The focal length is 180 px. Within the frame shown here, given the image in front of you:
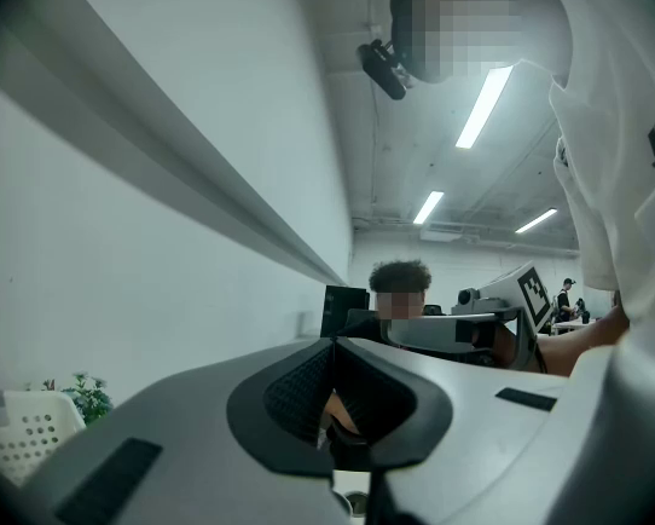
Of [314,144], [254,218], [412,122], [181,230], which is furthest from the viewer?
[412,122]

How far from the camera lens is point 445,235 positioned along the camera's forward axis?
4.075 metres

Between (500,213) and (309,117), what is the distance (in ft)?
16.792

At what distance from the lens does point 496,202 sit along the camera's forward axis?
121.05 inches

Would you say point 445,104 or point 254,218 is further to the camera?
point 445,104

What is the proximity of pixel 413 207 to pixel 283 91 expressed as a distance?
3.923 meters

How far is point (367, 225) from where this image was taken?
15.471 feet

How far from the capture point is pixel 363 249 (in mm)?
4772

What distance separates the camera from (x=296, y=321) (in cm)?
157.0

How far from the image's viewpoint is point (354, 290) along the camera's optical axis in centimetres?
153.2

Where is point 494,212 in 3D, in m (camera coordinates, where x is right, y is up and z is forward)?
(4.180, 1.160, 3.422)

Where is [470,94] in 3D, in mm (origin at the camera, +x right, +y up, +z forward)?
(1673, 1922, 1239)

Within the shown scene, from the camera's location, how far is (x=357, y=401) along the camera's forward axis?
0.086 metres

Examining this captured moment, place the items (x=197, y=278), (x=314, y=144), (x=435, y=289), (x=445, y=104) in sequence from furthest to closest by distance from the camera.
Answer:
(x=435, y=289), (x=445, y=104), (x=314, y=144), (x=197, y=278)

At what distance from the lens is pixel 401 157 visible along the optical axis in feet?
8.229

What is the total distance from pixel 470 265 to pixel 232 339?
5.517 metres

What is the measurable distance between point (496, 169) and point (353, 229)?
355.4 cm

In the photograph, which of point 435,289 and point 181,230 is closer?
point 181,230

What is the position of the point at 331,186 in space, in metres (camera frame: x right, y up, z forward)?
(0.042, 0.833, 1.898)

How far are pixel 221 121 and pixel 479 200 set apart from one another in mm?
4707

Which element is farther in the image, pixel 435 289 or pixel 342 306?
pixel 435 289

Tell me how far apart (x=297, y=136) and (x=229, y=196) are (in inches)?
22.12

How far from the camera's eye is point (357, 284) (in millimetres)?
4558
